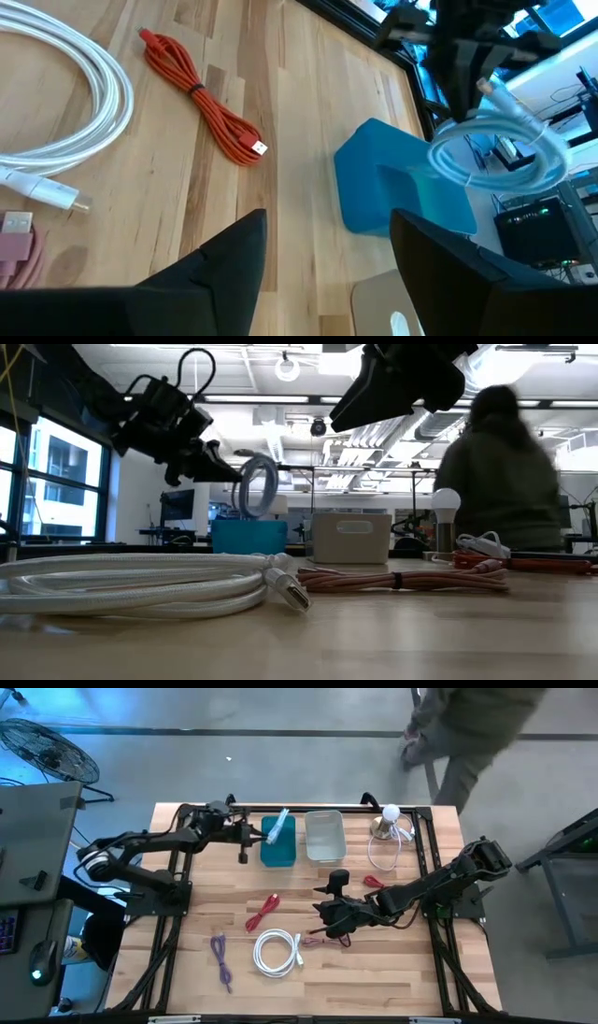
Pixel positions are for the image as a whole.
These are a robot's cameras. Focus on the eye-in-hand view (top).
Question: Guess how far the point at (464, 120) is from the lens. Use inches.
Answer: Estimated at 11.2 in.

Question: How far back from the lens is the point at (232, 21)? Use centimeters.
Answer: About 37.6 cm from the camera.

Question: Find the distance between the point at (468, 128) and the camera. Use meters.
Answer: 0.283 m or so.

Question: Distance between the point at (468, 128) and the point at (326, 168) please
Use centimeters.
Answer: About 15.6 cm.

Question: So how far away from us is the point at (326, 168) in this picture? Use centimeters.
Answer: Approximately 36.4 cm.

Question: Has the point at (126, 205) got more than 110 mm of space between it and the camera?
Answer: Yes

